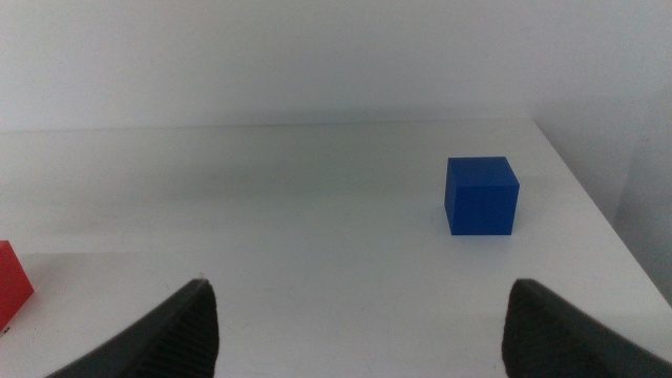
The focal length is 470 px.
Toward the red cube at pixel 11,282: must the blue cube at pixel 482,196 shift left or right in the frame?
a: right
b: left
b
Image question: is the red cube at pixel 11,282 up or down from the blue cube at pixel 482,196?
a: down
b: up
a
